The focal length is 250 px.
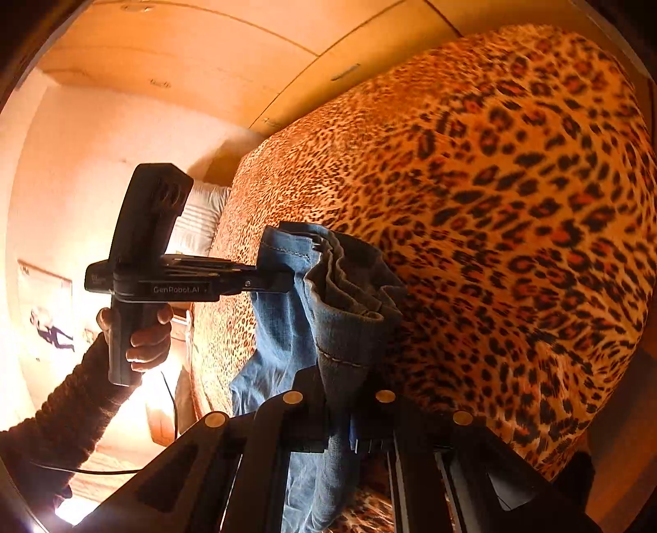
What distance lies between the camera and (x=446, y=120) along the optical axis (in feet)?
0.488

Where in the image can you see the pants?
(288, 320)

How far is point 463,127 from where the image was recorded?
0.136m

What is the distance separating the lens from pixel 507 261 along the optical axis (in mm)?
108

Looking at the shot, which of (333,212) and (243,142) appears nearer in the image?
(333,212)

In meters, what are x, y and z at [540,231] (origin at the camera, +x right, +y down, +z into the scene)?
(0.104, -0.025, 0.095)

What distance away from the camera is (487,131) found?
12.0cm

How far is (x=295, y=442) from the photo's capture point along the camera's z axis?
0.067 m

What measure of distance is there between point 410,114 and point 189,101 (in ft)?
5.393

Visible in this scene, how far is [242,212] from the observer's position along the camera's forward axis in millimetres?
647

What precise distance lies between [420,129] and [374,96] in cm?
13.8

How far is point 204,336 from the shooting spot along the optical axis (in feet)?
2.506

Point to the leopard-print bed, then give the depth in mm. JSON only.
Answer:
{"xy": [513, 205], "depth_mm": 107}

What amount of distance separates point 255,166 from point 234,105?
2.572ft

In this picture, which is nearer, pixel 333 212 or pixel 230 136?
pixel 333 212

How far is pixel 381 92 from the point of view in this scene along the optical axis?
24.0cm

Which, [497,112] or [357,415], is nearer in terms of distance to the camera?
[357,415]

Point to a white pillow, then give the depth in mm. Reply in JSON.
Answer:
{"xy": [201, 222], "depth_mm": 1354}

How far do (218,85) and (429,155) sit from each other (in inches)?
51.74

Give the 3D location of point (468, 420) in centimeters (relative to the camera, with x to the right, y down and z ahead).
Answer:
(4.3, 4.5, 6.3)
